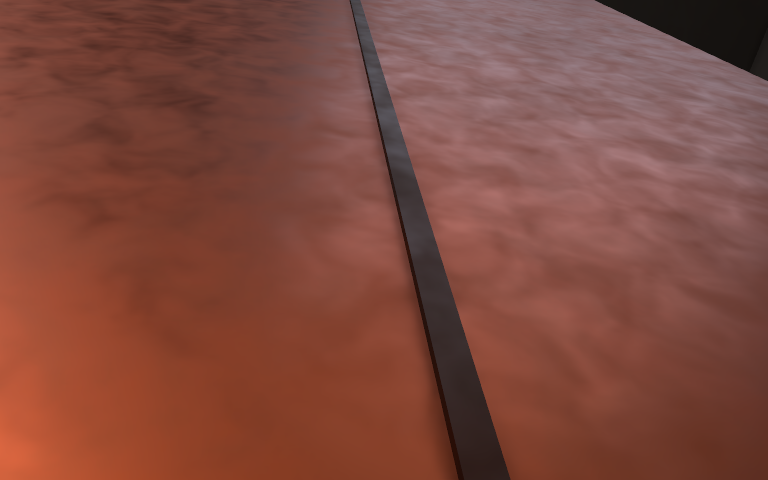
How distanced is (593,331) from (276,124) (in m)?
0.37

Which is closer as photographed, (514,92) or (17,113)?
(17,113)

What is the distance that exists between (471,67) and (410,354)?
66.5 cm

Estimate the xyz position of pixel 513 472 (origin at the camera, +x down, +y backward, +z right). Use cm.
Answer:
(10.2, -27.7, 5.7)

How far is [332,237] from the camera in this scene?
1.430 feet

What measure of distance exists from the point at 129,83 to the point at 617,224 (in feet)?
1.66

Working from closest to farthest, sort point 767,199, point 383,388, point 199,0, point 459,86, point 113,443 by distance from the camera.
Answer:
point 113,443
point 383,388
point 767,199
point 459,86
point 199,0

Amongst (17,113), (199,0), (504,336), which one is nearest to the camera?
(504,336)

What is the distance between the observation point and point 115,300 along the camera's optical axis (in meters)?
0.35

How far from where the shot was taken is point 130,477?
0.25 meters

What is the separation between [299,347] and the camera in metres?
0.33

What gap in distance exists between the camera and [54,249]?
38.1cm

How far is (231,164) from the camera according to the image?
0.52 meters

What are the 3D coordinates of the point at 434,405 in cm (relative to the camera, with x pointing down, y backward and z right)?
(8.1, -30.6, 2.5)

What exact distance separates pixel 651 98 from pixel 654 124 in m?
0.13

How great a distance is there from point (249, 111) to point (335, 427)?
42.6cm

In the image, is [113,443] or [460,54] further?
[460,54]

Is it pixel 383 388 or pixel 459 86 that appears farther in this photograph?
pixel 459 86

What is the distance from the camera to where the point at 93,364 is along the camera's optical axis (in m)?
0.30

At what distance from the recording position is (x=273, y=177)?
20.00 inches

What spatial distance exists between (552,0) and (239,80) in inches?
47.96

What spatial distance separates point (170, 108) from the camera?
615 mm

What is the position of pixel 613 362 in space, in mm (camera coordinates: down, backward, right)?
(69, -353, 129)
